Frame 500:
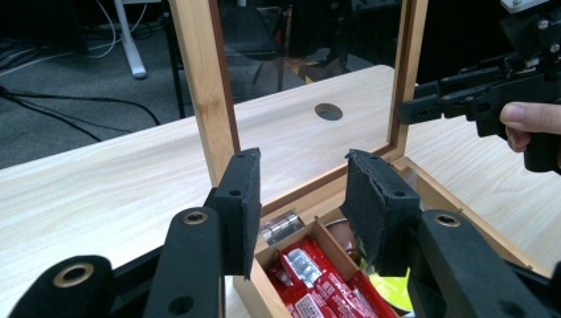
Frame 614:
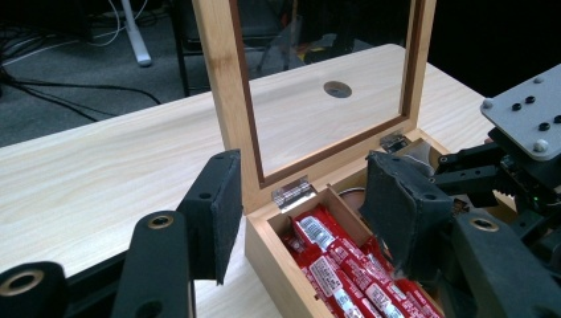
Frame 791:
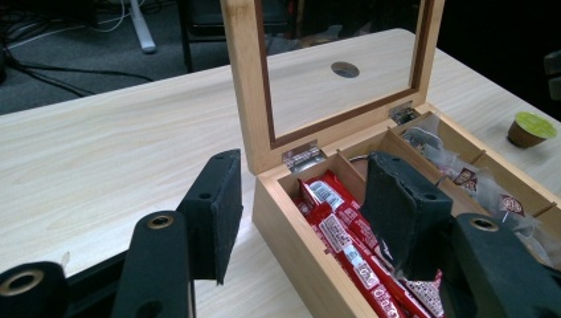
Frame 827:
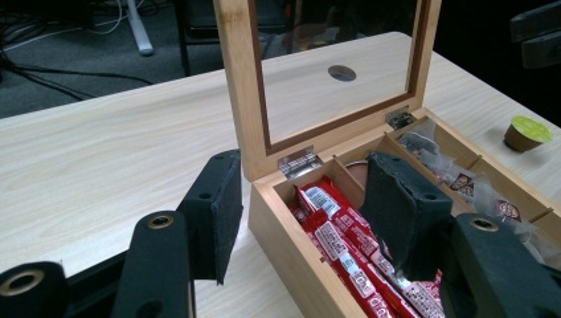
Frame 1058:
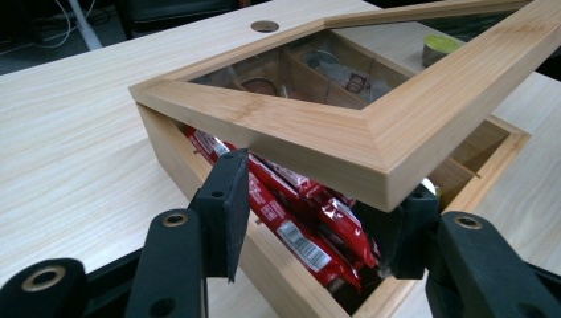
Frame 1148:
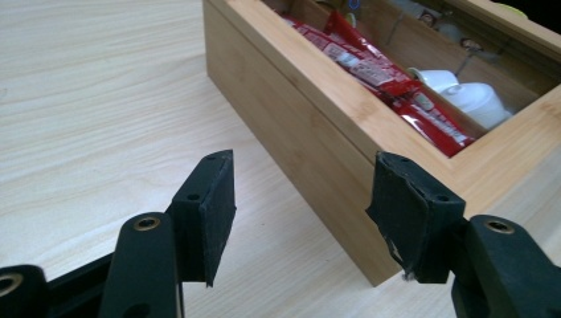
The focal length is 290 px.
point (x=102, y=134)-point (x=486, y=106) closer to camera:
Point (x=486, y=106).
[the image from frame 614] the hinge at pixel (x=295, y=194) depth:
0.25 m.
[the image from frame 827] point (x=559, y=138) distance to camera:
0.44 m.
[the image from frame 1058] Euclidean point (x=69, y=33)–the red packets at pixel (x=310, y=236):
2.11 m.
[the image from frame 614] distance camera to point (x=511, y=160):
0.20 m.
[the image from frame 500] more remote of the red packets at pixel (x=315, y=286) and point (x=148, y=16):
Point (x=148, y=16).
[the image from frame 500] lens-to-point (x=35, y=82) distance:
1.42 m.
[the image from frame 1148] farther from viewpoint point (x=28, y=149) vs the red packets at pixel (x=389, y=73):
Point (x=28, y=149).
